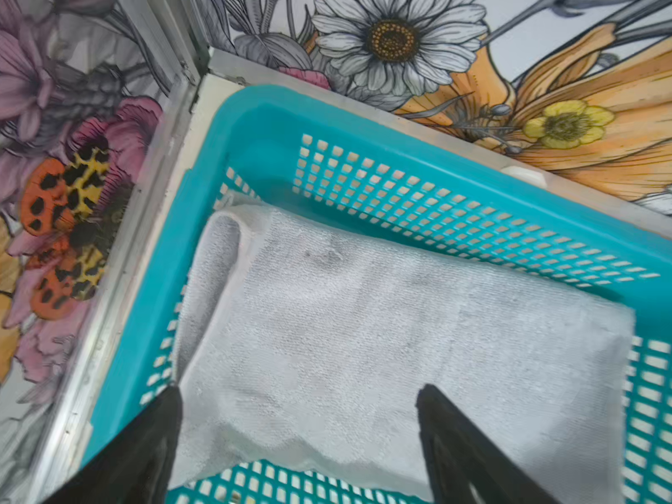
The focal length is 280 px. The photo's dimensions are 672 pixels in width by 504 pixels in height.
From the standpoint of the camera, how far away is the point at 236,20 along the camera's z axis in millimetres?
240

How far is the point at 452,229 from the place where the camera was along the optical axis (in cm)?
23.5

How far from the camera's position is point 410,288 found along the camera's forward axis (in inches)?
9.04

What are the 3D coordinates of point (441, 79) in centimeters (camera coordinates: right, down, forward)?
(8.9, -13.9, 25.3)

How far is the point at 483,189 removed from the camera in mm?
183

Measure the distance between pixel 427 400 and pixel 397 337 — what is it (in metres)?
0.135

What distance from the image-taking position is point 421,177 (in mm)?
188

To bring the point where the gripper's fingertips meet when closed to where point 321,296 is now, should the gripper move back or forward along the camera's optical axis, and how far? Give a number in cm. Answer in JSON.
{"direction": "forward", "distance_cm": 11.9}

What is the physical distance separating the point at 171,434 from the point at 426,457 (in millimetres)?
81

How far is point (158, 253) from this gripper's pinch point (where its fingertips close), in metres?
0.110

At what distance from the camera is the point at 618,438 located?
22.4 centimetres

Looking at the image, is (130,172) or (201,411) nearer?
(201,411)

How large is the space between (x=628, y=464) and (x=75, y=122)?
452mm

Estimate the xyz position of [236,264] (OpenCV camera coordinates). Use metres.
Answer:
(-0.058, 0.007, 0.156)

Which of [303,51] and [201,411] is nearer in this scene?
[201,411]

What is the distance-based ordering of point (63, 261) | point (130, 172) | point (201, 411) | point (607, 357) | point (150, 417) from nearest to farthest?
point (150, 417)
point (201, 411)
point (63, 261)
point (607, 357)
point (130, 172)

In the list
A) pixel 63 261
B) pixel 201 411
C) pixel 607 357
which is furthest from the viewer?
pixel 607 357

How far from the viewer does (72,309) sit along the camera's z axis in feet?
0.791

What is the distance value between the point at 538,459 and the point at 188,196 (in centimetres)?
30.3

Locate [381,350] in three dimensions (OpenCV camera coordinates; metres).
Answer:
(0.033, 0.071, 0.227)

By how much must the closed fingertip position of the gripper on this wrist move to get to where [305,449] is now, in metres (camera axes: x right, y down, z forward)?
(-0.012, 0.091, 0.122)

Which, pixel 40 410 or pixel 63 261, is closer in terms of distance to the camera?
pixel 63 261

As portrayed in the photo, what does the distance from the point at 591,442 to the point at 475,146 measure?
248mm

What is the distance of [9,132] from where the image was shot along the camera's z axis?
0.144 m

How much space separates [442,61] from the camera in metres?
0.235

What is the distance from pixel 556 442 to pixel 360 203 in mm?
222

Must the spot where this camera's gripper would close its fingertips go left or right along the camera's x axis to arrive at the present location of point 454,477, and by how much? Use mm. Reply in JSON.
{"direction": "right", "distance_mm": 45}
